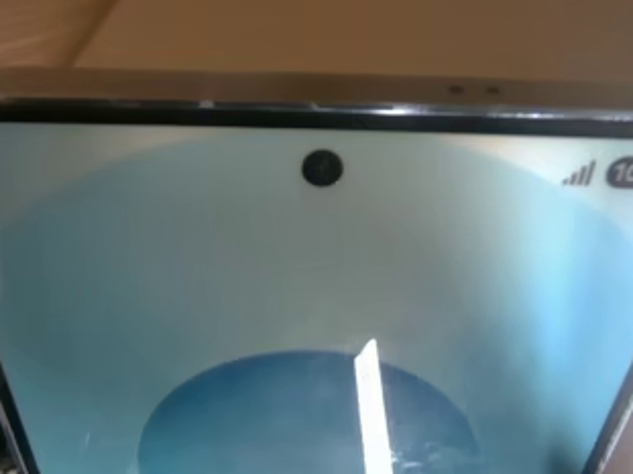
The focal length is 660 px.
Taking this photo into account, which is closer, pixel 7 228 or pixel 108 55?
pixel 7 228

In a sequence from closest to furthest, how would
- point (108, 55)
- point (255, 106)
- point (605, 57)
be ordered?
point (255, 106), point (605, 57), point (108, 55)

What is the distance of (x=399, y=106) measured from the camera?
0.059 m

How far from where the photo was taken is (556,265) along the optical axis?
66 mm

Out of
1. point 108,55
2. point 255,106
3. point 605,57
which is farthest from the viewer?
point 108,55

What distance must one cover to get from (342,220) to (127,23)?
2.895 ft

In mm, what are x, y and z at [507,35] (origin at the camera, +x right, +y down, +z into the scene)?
(232, -243, 822)

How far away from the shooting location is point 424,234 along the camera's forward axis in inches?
2.52

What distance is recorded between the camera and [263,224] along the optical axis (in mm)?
63

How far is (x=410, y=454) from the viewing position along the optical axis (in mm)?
79

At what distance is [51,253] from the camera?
0.065m

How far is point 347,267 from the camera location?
0.066 m

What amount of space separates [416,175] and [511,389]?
0.095 feet

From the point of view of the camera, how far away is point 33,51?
721 mm

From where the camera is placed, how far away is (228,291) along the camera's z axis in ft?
0.219

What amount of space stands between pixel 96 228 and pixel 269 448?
0.111 ft

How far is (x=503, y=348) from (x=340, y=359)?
18mm

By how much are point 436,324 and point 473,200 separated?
0.015 meters

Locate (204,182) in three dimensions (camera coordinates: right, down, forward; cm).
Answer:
(-1.0, -0.5, 6.1)

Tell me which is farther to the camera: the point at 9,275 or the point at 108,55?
the point at 108,55

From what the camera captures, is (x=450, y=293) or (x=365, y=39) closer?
(x=450, y=293)

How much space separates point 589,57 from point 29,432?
86.5 centimetres

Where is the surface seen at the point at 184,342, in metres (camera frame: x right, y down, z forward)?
(-0.014, 0.011, 0.070)
